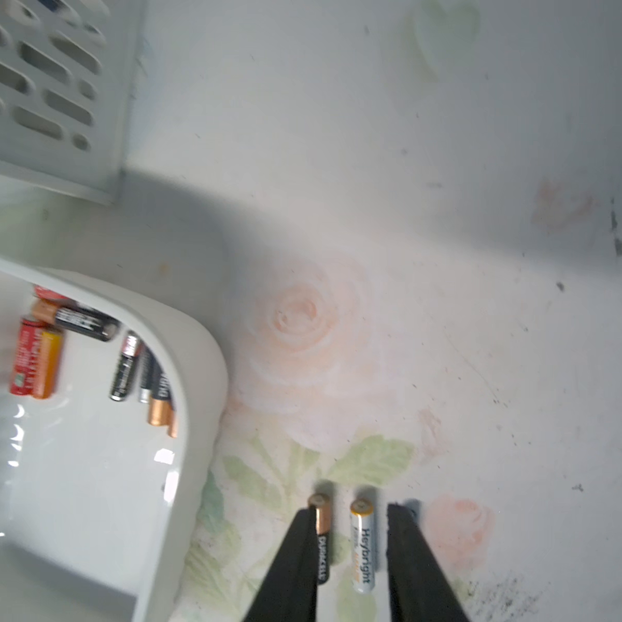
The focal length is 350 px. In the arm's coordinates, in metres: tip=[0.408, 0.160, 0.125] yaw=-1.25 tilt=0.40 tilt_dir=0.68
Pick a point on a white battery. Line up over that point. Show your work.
White battery: pixel (361, 510)
Where the gripper would land: (370, 391)
Gap right in the image ≈ -0.004 m
Gap up in the image ≈ -0.065 m
Image right, in the arm's axes = (cos(yaw), sin(yaw)) = (cos(-1.25), sin(-1.25)) = (0.315, -0.949)
Image up, in the arm's axes = (-sin(yaw), cos(yaw)) = (0.949, 0.315)
Move = gap right · image right + gap up · image up = -0.004 · (0.315, -0.949) + (-0.065) · (0.949, 0.315) = (-0.063, -0.017) m
Target = tip + move = (0.408, 0.160) + (-0.063, -0.017) = (0.345, 0.143) m
Length of the move = √((-0.063)² + (-0.017)²) = 0.065 m
Lined up before the move (within 0.02 m)? 0.065 ≥ 0.02, so no
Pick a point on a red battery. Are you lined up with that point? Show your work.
Red battery: pixel (29, 338)
Where the gripper would land: (370, 391)
Gap right in the image ≈ -0.213 m
Gap up in the image ≈ 0.025 m
Image right, in the arm's axes = (cos(yaw), sin(yaw)) = (cos(-1.25), sin(-1.25)) = (0.315, -0.949)
Image up, in the arm's axes = (-sin(yaw), cos(yaw)) = (0.949, 0.315)
Move = gap right · image right + gap up · image up = -0.213 · (0.315, -0.949) + 0.025 · (0.949, 0.315) = (-0.043, 0.210) m
Target = tip + move = (0.408, 0.160) + (-0.043, 0.210) = (0.365, 0.370) m
Length of the move = √((-0.043)² + 0.210²) = 0.214 m
Lined up (within 0.02 m)? 0.214 ≥ 0.02, so no
